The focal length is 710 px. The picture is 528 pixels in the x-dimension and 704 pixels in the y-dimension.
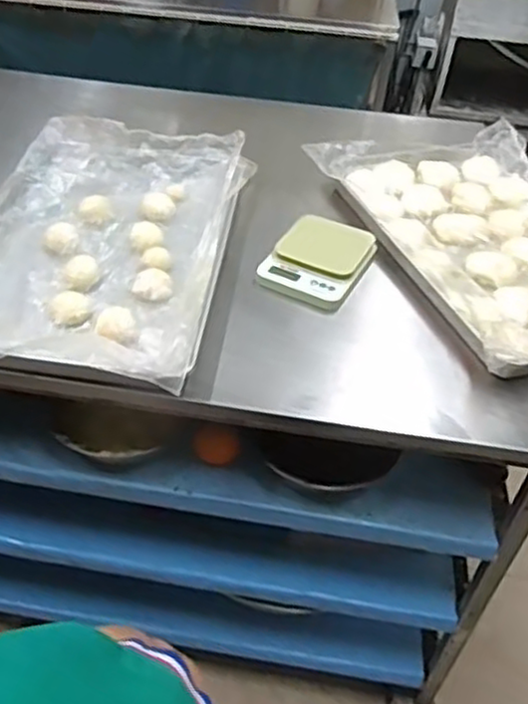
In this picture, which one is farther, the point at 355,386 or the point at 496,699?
the point at 496,699

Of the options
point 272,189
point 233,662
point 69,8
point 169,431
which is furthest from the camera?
point 69,8

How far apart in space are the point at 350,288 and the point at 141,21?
5.951 feet

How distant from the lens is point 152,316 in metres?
1.043

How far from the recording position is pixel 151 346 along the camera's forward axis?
982mm

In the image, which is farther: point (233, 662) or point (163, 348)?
point (233, 662)

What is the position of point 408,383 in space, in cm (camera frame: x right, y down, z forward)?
(20.6, 4.2, 103.3)

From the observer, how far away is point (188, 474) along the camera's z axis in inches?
45.31

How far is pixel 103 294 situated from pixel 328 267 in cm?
37.4

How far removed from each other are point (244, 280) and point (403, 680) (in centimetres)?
89.3

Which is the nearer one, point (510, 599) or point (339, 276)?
point (339, 276)

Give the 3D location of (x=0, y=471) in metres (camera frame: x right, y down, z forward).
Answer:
(-0.432, 0.192, 1.145)

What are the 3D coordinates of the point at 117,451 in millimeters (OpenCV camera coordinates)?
(-234, 154, 1118)

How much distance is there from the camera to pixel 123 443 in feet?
3.681

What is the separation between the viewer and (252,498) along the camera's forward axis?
3.771 feet

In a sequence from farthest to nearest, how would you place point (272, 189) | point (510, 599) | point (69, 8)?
point (69, 8) → point (510, 599) → point (272, 189)

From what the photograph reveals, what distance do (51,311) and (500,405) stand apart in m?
0.663

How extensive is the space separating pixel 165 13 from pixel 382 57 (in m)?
0.788

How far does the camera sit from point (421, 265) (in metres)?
1.194

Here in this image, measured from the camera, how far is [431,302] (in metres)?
1.157

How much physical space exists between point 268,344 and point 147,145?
54.6cm

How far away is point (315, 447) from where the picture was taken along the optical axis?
1147 millimetres

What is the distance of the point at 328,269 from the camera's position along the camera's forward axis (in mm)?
1183
